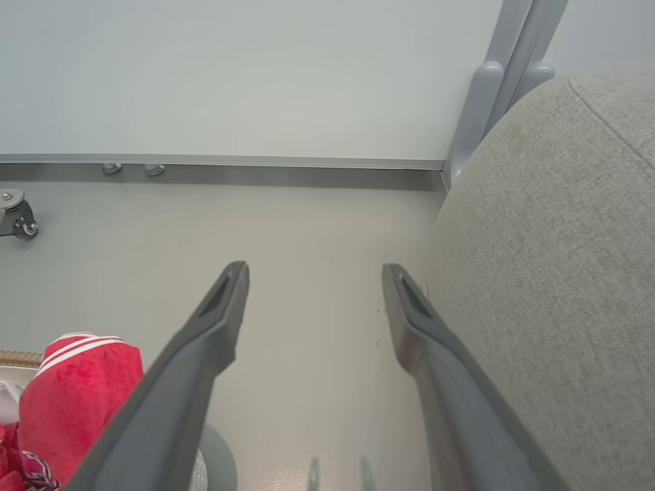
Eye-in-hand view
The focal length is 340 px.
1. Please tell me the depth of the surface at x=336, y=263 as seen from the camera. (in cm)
Roughly 52.8 cm
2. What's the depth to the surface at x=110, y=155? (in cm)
Roughly 57.2 cm
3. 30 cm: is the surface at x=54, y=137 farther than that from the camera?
Yes
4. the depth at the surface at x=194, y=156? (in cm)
Roughly 57.5 cm
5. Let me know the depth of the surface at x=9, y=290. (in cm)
Roughly 47.1 cm
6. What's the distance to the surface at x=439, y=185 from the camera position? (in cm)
Roughly 66.2 cm
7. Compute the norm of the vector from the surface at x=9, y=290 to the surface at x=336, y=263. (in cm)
Roughly 51.2 cm
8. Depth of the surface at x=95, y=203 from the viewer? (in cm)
Roughly 60.2 cm
